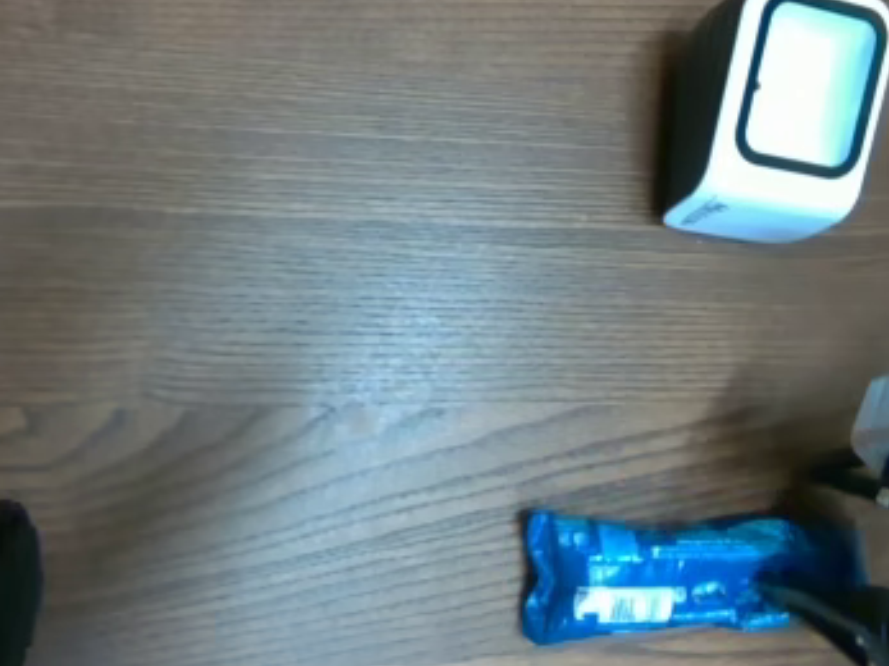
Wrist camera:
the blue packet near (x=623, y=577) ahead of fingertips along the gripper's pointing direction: 8.7 inches.
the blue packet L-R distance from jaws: Right: 3.0 inches.
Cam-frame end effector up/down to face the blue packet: Down.
